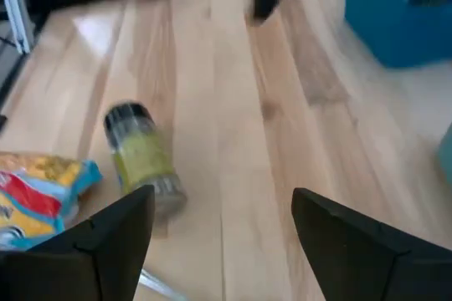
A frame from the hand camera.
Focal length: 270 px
> What's the offset between my fingertips and the snack bag at pixel (3, 201), per axis of my own frame?
(1) left by 16.1 cm; up by 5.2 cm; forward by 8.3 cm (2) left by 16.1 cm; down by 5.2 cm; forward by 8.3 cm (3) right by 16.1 cm; down by 5.2 cm; forward by 8.3 cm (4) right by 16.1 cm; up by 5.2 cm; forward by 8.3 cm
2
> How far forward along the gripper's pointing direction does the jar at pixel (139, 157) sit relative to the gripper's fingertips?
(1) 5.6 cm (2) 9.7 cm
2
> aim check on the jar at pixel (139, 157), tolerance 4 cm
(1) Yes (2) No
2
